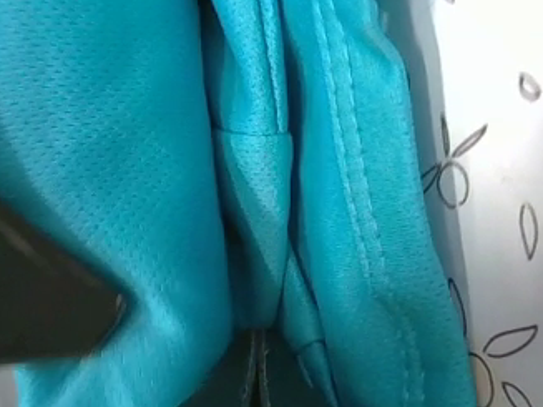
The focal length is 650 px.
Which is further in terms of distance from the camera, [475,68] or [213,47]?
[213,47]

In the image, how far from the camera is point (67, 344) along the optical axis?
0.106 metres

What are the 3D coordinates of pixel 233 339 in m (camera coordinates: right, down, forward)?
(-0.008, 0.027, 0.130)

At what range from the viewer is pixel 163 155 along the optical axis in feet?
0.373

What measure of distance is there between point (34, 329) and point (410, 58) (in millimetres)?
75

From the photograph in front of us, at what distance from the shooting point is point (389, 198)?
0.104m

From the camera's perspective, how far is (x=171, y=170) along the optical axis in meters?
0.114

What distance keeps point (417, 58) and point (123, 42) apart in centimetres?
4.8

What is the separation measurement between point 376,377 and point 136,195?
0.166ft

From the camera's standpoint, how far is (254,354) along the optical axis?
0.397 ft

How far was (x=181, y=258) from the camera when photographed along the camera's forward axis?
11.3cm

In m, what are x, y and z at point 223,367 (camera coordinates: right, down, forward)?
(-0.009, 0.029, 0.113)

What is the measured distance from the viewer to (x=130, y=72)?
11.2 cm

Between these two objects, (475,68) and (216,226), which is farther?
(216,226)

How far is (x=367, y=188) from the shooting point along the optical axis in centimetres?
10.5

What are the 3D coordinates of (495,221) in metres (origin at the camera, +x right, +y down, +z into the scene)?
(0.033, 0.003, 0.096)

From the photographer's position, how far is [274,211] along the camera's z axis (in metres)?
0.119

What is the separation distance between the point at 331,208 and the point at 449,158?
2.1cm

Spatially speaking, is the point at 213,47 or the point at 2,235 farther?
the point at 213,47

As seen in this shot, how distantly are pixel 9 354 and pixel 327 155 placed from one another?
0.200 ft
